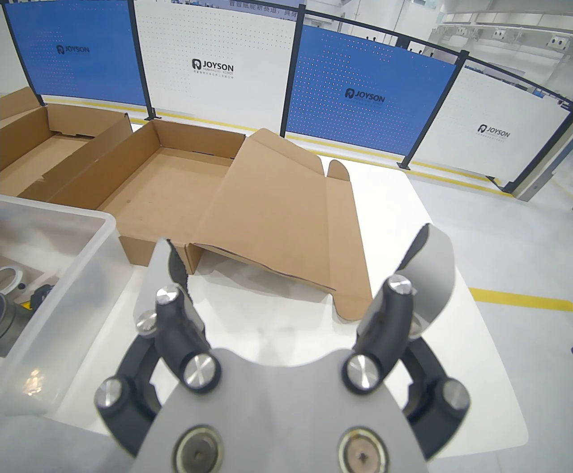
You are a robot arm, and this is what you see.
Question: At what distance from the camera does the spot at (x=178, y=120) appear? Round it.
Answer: The distance from the camera to the spot at (x=178, y=120) is 236cm.

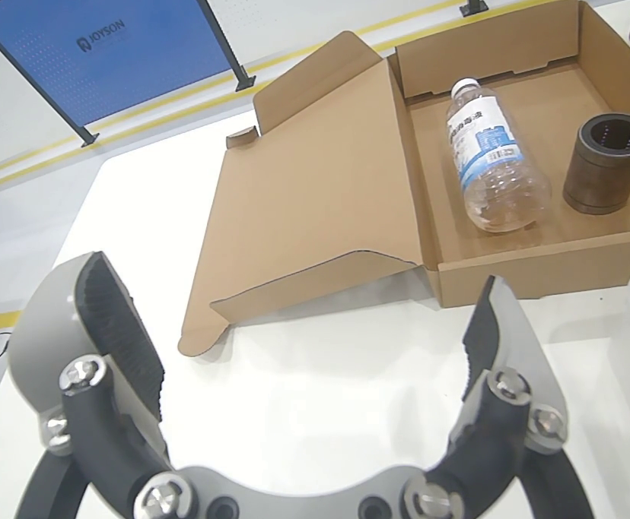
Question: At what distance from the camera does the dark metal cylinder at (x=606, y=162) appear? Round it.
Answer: The distance from the camera to the dark metal cylinder at (x=606, y=162) is 27cm.

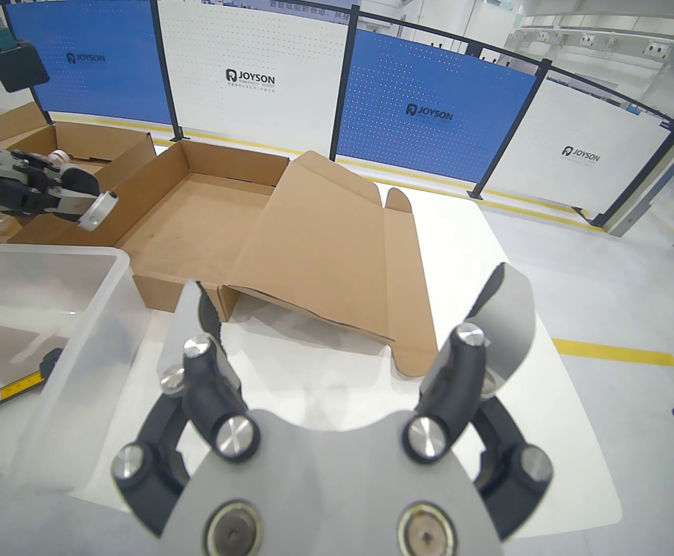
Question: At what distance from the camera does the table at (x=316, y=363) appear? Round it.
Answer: The distance from the camera to the table at (x=316, y=363) is 28cm.

